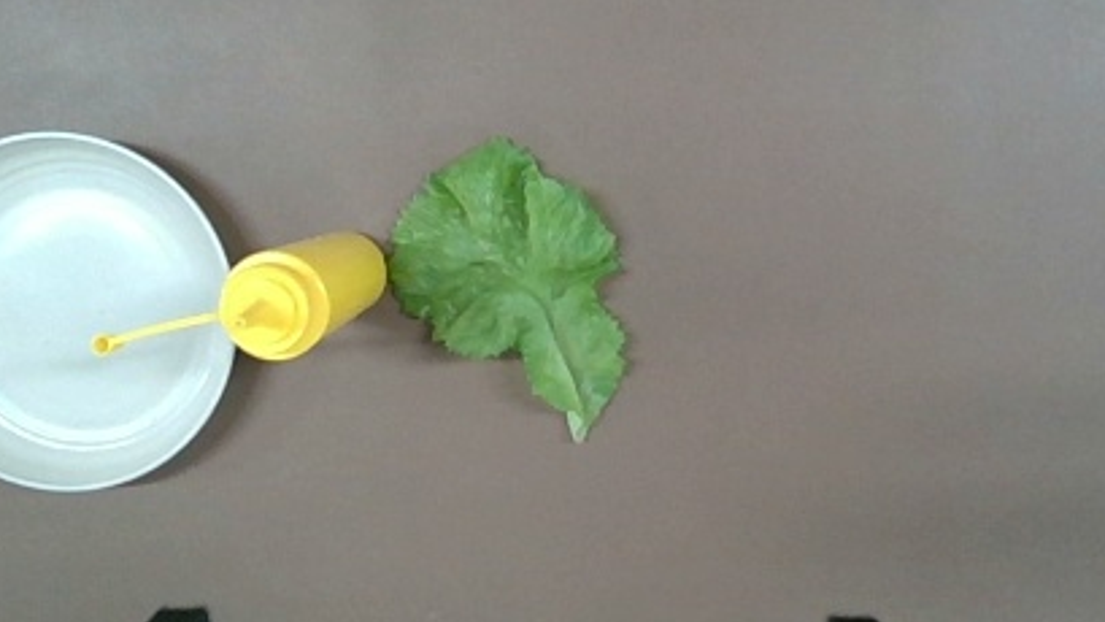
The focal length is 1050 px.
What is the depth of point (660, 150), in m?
0.582
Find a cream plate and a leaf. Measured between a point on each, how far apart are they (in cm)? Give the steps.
Cream plate: pixel (52, 239), depth: about 58.5 cm
Leaf: pixel (501, 247), depth: about 57.5 cm
Difference across the image: about 25.4 cm
Depth difference = 58.5 - 57.5 = 1.0 cm
Straight-line distance = sqrt(difference across the image^2 + depth difference^2) = sqrt(25.4^2 + 1.0^2) = 25.4 cm
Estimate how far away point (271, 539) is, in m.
0.604
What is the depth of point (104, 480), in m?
0.579
